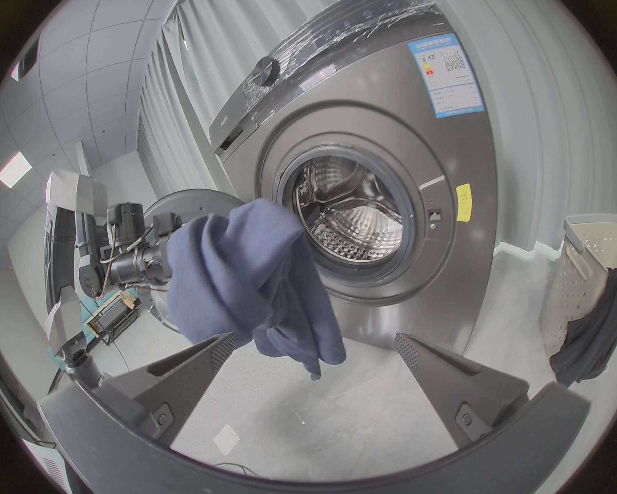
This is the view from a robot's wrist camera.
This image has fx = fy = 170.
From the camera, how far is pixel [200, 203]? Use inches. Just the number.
15.1
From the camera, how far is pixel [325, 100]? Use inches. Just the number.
8.8
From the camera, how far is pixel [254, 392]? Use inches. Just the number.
20.4
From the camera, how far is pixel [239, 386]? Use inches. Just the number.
21.9
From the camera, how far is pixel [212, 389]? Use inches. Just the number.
22.1
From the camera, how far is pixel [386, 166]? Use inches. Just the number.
9.5
